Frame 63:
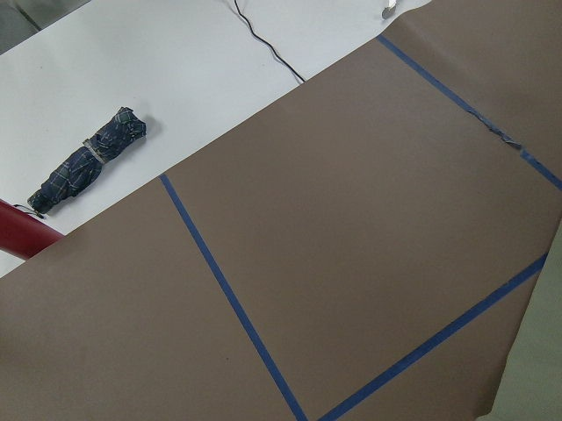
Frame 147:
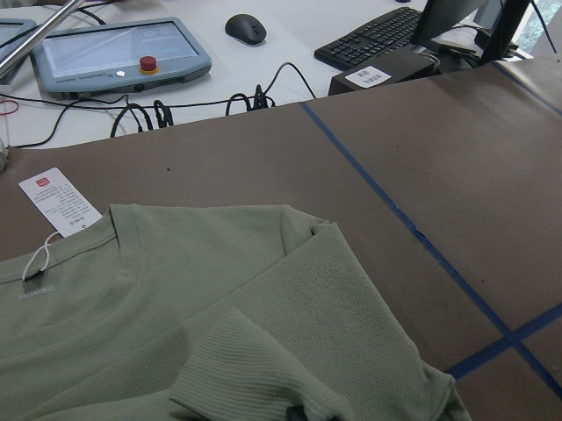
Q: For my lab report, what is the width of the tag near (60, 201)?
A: approx. 4.2 cm
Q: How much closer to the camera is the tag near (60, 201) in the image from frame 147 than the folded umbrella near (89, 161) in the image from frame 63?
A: 33.1 cm
